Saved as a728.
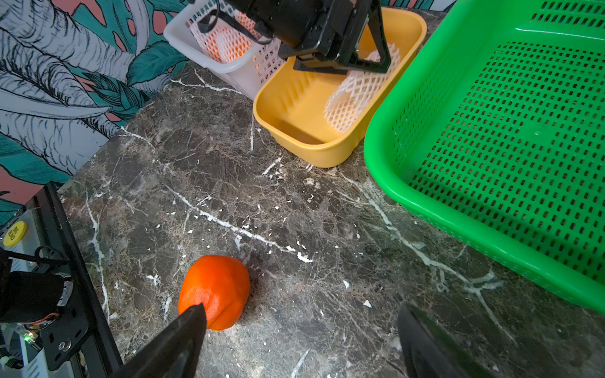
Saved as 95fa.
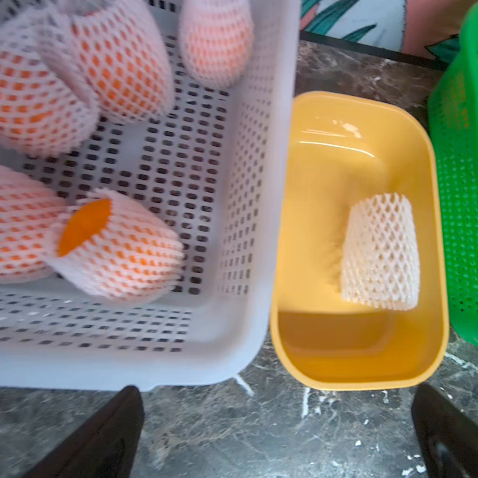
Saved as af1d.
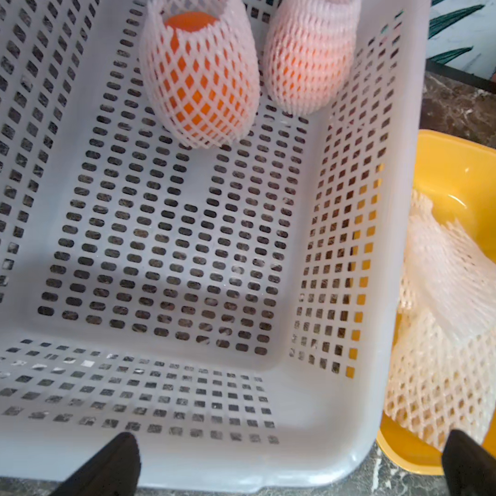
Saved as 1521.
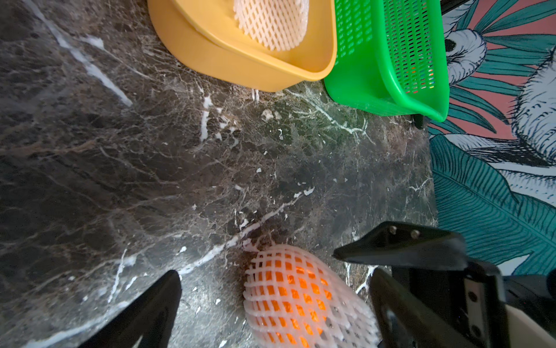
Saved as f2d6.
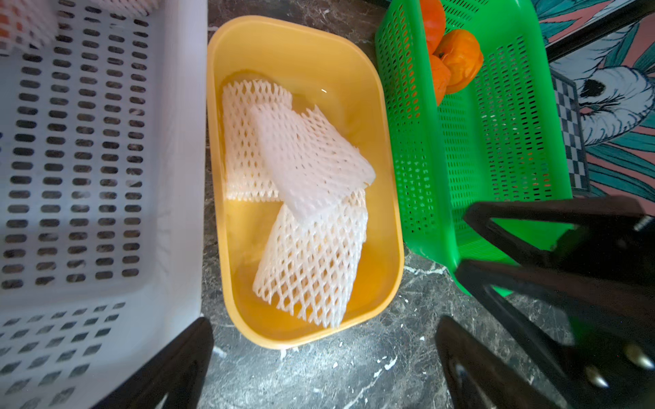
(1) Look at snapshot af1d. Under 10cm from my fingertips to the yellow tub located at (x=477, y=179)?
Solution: no
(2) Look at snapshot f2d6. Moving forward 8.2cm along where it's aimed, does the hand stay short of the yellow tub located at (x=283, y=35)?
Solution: yes
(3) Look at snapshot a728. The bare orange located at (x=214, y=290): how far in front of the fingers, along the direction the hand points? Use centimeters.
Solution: 8.8cm
